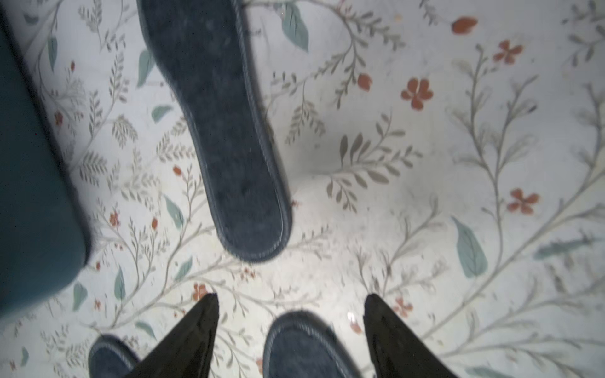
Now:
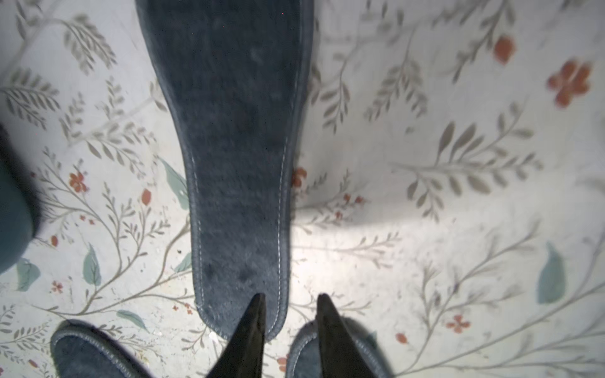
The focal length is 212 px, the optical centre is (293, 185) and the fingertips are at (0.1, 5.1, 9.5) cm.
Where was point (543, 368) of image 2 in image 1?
[502, 352]
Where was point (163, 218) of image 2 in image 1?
[165, 238]
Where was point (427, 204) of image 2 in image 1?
[344, 199]
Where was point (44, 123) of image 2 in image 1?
[98, 182]
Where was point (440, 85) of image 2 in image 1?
[330, 112]
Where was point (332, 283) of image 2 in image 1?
[287, 278]
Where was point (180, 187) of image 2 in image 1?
[175, 212]
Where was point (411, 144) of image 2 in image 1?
[320, 156]
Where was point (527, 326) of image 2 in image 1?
[466, 303]
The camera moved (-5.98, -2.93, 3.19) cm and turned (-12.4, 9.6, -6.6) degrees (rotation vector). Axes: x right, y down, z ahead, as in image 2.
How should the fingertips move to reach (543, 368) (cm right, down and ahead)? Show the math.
In image 1: (502, 352)
Lens distortion: small
Corrected for the turn = (502, 352) rotated by (12.4, -9.6, 6.6) degrees = (409, 289)
Disparity in x = 409 - 543 = -134 px
Pixels from centre = 409 - 293 = 116 px
Depth = (focal length · move right - pixels from centre · move ahead) / disparity = (212 · (-5.98) - 116 · 3.19) / (-134) = (-1267.76 - 370.04) / (-134) = -1637.8 / (-134) = 12.2 cm
Right of the camera ≈ 14.4 cm
Down from the camera ≈ 9.8 cm
Offset = (right, down, depth) - fingertips = (14.4, 9.8, 12.2) - (0.1, 5.1, 9.5) = (14.3, 4.7, 2.7) cm
Between the fingers? no
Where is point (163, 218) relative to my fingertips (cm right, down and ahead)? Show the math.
In image 1: (165, 238)
Lens distortion: small
Corrected for the turn = (165, 238) rotated by (12.4, -9.6, 6.6) degrees = (111, 176)
Disparity in x = 111 - 163 = -52 px
Pixels from centre = 111 - 293 = -182 px
Depth = (focal length · move right - pixels from centre · move ahead) / disparity = (212 · (-5.98) - (-182) · 3.19) / (-52) = (-1267.76 - (-580.58)) / (-52) = -687.18 / (-52) = 13.2 cm
Right of the camera ≈ -8.1 cm
Down from the camera ≈ 1.9 cm
Offset = (right, down, depth) - fingertips = (-8.1, 1.9, 13.2) - (0.1, 5.1, 9.5) = (-8.2, -3.2, 3.7) cm
Between the fingers? no
